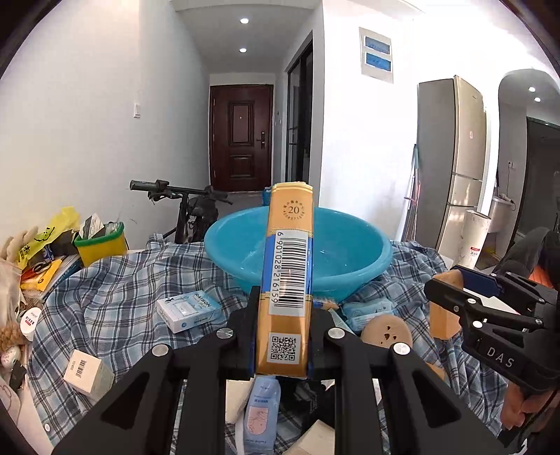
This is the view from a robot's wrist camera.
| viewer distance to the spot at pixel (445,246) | 142 centimeters. |
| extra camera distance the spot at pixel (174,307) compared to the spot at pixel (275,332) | 20 centimeters. |
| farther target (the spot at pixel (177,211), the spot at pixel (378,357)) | The spot at pixel (177,211). |
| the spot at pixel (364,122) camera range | 143 centimeters. |
